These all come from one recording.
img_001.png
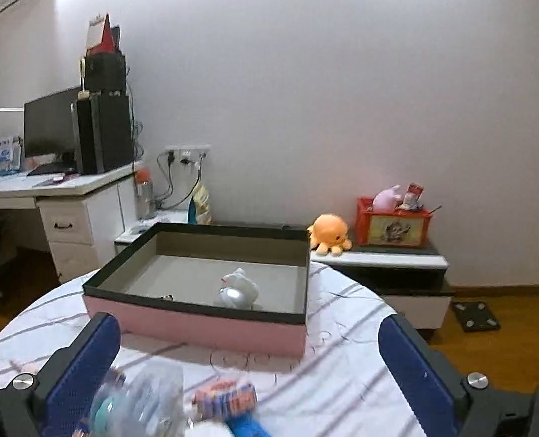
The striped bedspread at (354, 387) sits 26.6 centimetres from the camera.
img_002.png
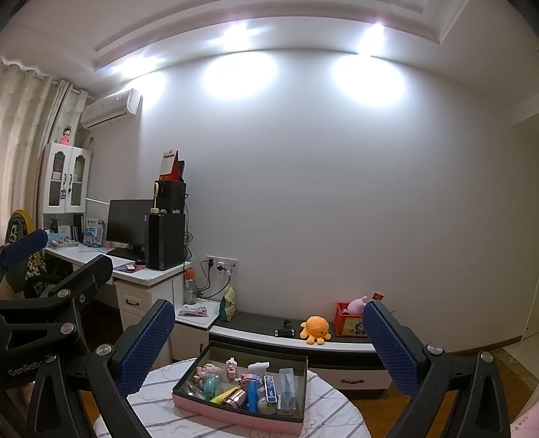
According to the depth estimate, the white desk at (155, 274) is 120.9 centimetres from the camera.
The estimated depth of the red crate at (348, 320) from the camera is 124.0 centimetres.
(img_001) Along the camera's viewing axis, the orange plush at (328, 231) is 123.4 centimetres out.
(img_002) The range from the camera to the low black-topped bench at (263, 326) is 135.7 centimetres.
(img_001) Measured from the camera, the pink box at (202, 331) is 31.9 centimetres away.
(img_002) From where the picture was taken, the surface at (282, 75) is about 151.2 centimetres away.
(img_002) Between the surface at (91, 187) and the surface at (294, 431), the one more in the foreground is the surface at (294, 431).
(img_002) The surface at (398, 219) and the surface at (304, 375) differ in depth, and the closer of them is the surface at (304, 375).
